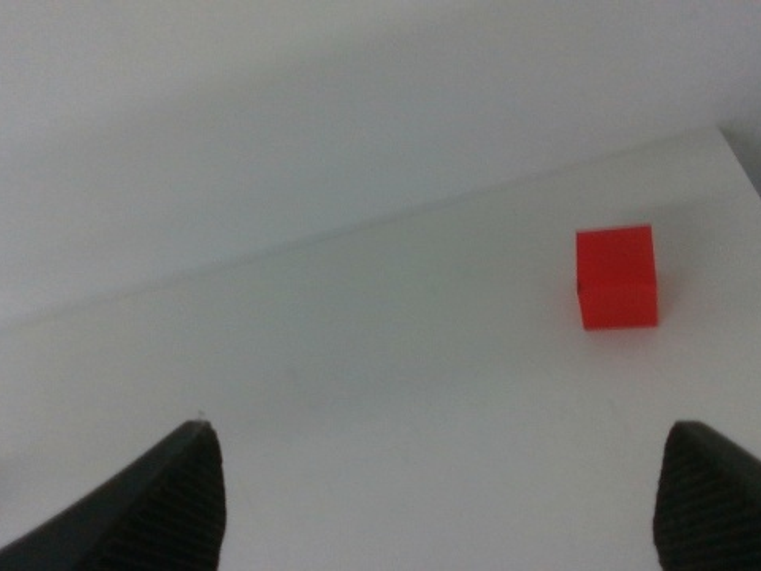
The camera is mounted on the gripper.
> distance left right from fingers to the red cube?
5.3 inches to the right
> Report the distance the red cube lies ahead of the fingertips along the gripper's heading.
Roughly 13.5 inches
